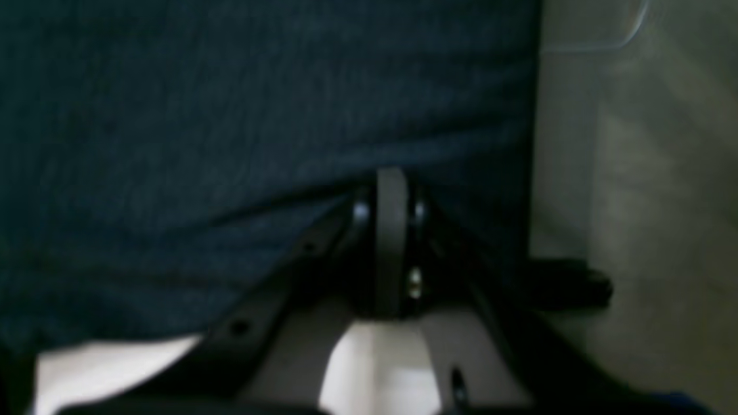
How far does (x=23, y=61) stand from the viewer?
0.12 m

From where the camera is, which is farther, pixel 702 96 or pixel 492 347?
pixel 702 96

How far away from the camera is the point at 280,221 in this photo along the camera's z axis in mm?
126

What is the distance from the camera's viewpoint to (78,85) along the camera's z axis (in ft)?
0.41

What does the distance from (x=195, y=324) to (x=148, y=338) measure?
18 mm

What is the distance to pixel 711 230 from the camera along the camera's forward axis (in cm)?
12.3

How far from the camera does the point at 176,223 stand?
12.4 centimetres

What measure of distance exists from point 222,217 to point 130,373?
2.73 inches

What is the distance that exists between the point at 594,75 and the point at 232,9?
0.13 metres

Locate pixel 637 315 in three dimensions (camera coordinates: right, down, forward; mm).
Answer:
(98, 39, 124)

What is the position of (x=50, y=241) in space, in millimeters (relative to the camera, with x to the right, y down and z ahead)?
(-109, 12, 125)

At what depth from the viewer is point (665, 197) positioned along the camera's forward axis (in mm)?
122

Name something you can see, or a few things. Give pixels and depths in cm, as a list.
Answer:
- dark t-shirt (218, 106): 12.4 cm

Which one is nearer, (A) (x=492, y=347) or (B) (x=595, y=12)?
(A) (x=492, y=347)

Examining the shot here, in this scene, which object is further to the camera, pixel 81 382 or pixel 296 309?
pixel 81 382

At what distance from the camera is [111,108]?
0.12 metres

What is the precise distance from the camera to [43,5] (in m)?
0.12
